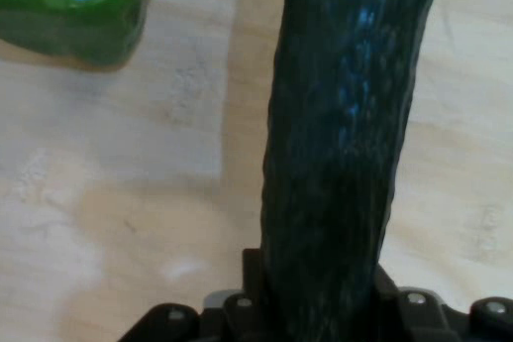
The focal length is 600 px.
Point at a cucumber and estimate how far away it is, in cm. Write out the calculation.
Pixel: (358, 0)
Endpoints: (268, 136), (398, 162)
Apparent span = √((398 - 268)² + (162 - 136)²) = 133 px
Real span ≈ 3.1 cm
Distance = focal length · real span / apparent span = 600 · 3.1 / 133 = 14.0 cm
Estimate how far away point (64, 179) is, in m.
0.25
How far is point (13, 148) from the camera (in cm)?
25.5
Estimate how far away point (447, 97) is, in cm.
24.3
